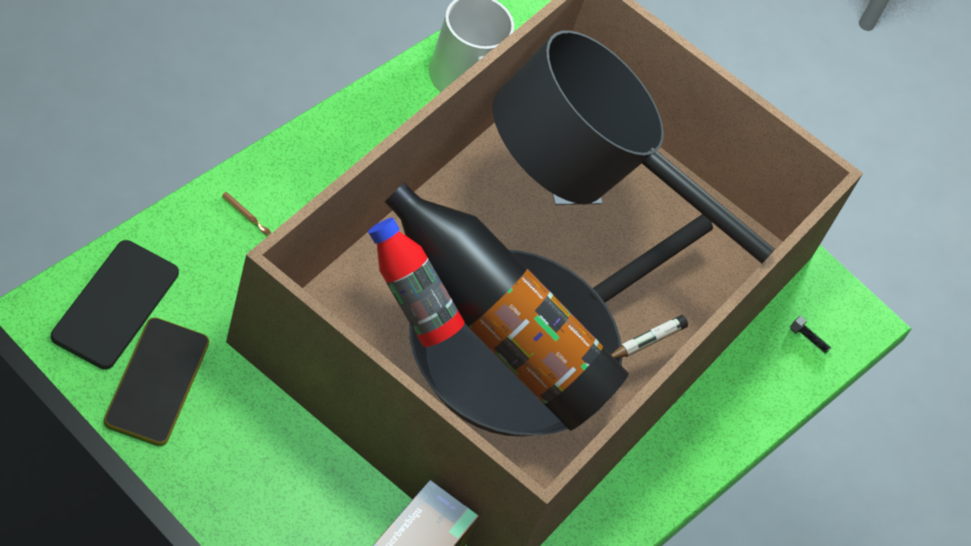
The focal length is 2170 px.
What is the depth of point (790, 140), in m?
2.479
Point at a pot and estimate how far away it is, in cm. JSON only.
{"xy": [581, 149], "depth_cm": 230.8}
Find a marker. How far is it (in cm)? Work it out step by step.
Location: (651, 337)
Opposite edges: (613, 356), (687, 319)
Size in pixels = sqrt((687 - 613)^2 + (356 - 319)^2) = 83 px
Actual size: about 9.7 cm
Distance = focal length * actual size / size in pixels = 2170 * 9.7 / 83 = 253.6 cm
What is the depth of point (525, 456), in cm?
234.2
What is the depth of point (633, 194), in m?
2.578
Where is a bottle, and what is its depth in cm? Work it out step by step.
Location: (415, 284)
Opposite edges: (379, 222), (445, 338)
Size in pixels = sqrt((445 - 379)^2 + (338 - 222)^2) = 133 px
Actual size: about 13.8 cm
Distance = focal length * actual size / size in pixels = 2170 * 13.8 / 133 = 225.2 cm
